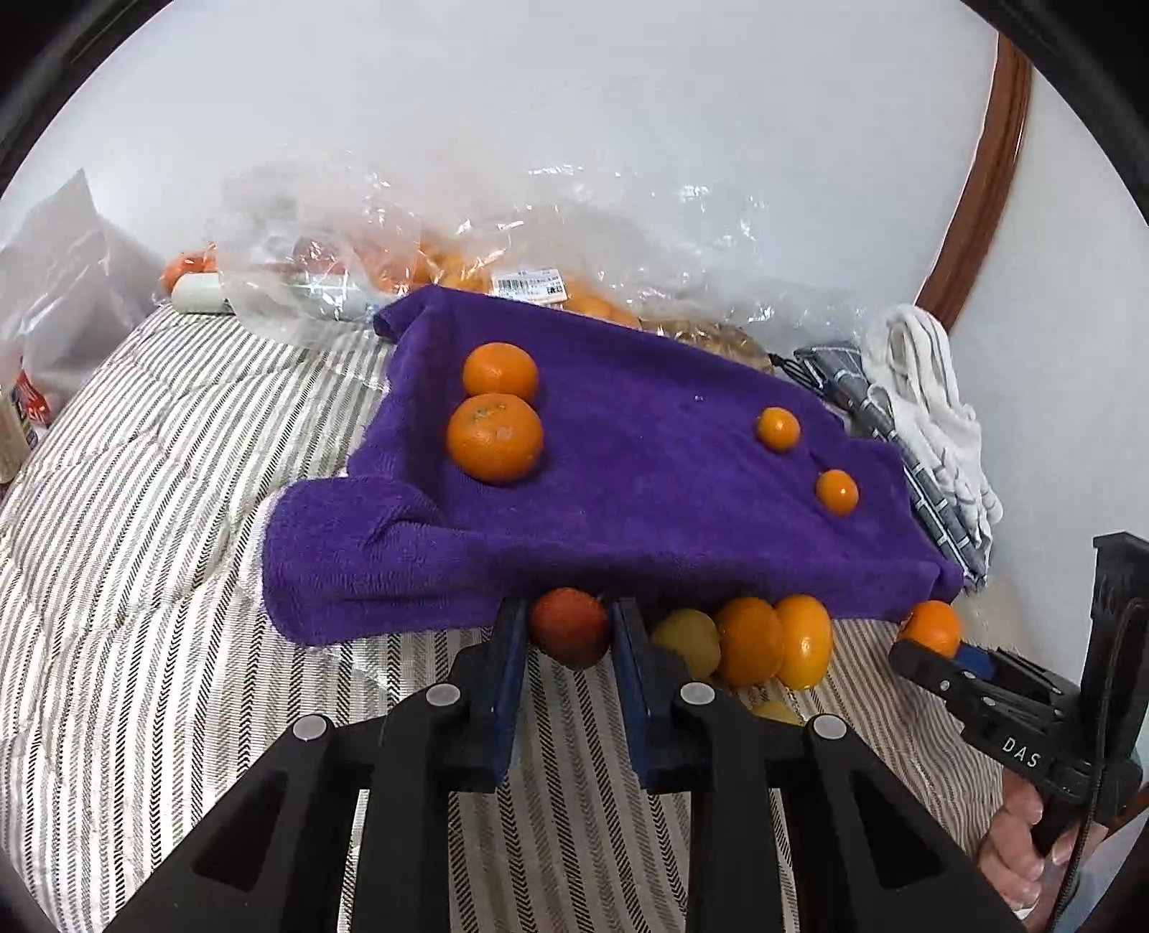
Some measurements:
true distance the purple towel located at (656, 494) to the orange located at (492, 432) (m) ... 0.093
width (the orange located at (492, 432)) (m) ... 0.040
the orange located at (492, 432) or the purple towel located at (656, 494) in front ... orange
